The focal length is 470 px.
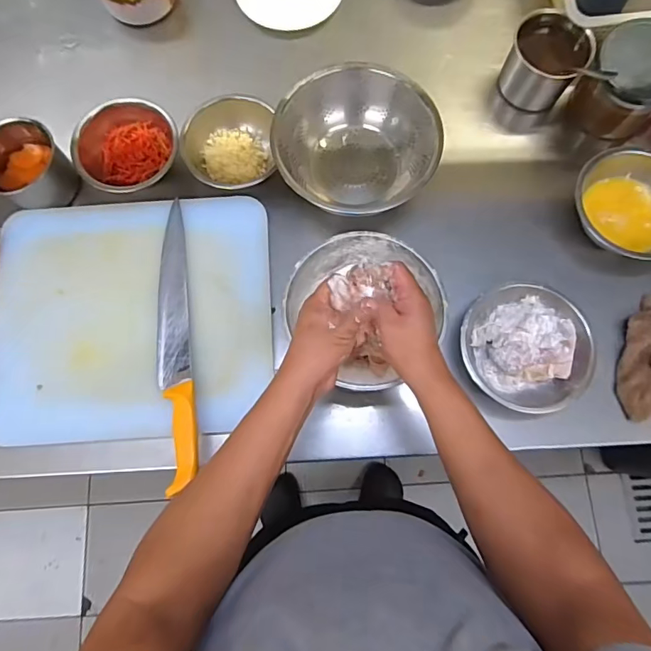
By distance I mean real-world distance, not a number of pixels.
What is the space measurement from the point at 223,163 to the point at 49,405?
0.431 m

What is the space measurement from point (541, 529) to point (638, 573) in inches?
55.84

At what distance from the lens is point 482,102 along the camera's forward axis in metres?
0.820

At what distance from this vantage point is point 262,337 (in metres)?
0.669

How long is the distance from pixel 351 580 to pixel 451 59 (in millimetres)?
820

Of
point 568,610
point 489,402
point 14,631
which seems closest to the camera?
point 568,610

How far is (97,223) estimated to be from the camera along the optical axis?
0.712 metres

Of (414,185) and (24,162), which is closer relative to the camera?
(414,185)

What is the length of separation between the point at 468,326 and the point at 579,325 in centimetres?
14.8

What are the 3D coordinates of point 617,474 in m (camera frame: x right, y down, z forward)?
(0.905, 0.461, 1.458)

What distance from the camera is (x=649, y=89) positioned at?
0.669 m

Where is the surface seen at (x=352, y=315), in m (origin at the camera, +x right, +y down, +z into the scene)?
(0.026, -0.010, 0.453)

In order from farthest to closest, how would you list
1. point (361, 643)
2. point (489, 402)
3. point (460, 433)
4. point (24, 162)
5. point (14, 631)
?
point (14, 631)
point (24, 162)
point (489, 402)
point (460, 433)
point (361, 643)

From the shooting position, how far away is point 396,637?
30.2cm

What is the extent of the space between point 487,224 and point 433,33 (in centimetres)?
36.3

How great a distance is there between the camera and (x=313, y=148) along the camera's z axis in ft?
2.336

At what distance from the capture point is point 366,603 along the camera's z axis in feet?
1.086

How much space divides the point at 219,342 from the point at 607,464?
1365mm

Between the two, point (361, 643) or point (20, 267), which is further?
point (20, 267)

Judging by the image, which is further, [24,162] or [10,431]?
[24,162]

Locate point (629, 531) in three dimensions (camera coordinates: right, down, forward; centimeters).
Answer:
(93.2, 63.1, 144.5)

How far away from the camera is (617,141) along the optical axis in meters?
0.789

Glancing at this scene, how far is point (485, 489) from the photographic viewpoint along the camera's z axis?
0.432m
